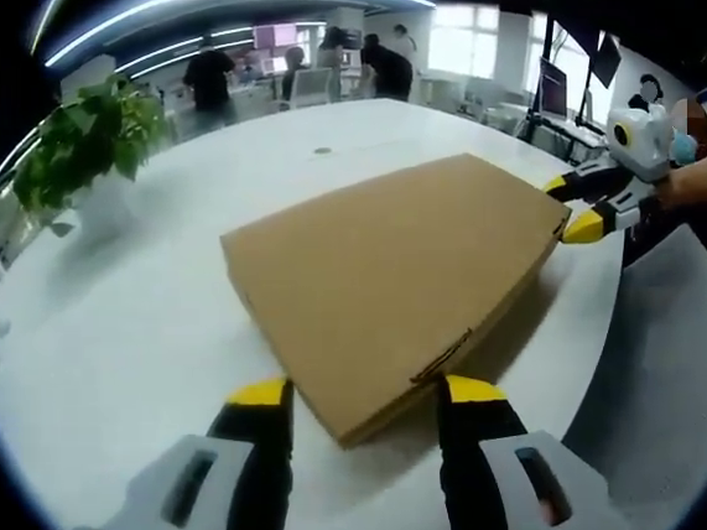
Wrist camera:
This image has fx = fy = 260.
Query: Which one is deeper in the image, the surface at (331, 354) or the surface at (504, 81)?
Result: The surface at (504, 81).
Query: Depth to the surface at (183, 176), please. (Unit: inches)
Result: 19.7 in.
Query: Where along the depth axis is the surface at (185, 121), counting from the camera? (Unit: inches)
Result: 83.9 in.
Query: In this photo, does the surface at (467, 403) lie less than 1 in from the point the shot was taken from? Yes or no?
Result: No.
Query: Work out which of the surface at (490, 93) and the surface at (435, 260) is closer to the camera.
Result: The surface at (435, 260).
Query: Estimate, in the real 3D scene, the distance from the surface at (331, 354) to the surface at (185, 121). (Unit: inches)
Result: 125.6 in.
